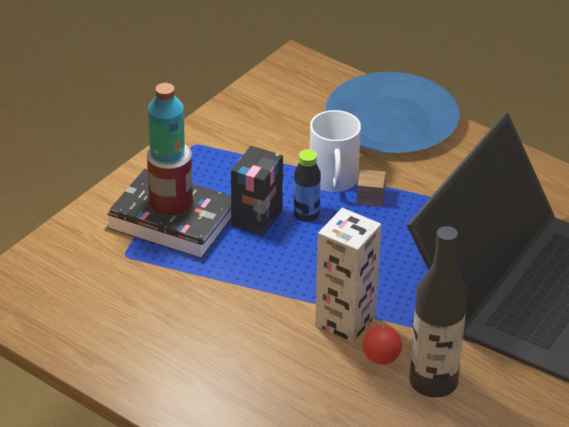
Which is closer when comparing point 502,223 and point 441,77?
point 502,223

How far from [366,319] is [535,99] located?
1775 millimetres

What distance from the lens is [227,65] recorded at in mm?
4620

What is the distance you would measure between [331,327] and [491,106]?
1.74 meters

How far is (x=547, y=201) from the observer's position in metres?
3.08

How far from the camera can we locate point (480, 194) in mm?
2936

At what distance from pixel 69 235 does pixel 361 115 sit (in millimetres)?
608

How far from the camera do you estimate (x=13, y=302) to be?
2.93 metres

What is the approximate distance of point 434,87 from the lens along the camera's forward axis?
11.005ft

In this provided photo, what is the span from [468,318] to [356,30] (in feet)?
6.49

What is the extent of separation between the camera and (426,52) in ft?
15.33

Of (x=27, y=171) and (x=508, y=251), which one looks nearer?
(x=508, y=251)

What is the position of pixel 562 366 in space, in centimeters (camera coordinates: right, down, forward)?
(43.3, 23.8, 281.2)

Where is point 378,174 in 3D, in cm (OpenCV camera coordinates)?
(16.1, -6.8, 311.9)

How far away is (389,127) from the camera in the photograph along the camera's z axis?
3.29 metres

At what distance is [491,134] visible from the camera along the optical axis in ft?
9.76

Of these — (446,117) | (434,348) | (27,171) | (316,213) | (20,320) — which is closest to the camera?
(434,348)

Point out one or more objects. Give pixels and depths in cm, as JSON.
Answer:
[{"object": "cube", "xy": [370, 188], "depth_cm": 309.6}, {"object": "mug", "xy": [336, 149], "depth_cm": 308.7}]
